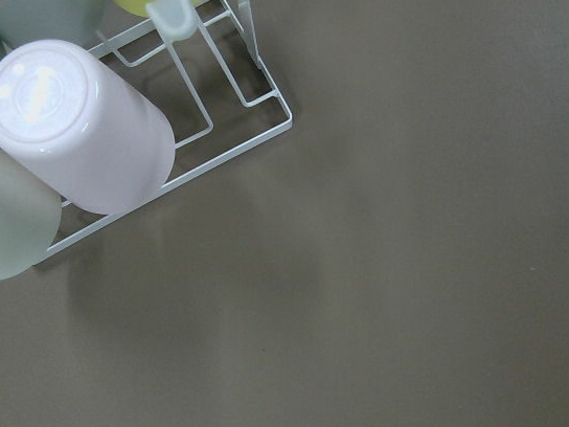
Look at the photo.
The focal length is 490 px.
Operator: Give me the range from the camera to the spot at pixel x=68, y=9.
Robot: About 11.2 in
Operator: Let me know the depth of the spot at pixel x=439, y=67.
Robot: About 15.1 in
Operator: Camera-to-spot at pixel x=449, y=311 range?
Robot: About 13.6 in
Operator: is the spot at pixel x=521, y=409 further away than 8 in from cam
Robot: Yes
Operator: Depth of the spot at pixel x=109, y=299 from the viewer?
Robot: About 13.9 in
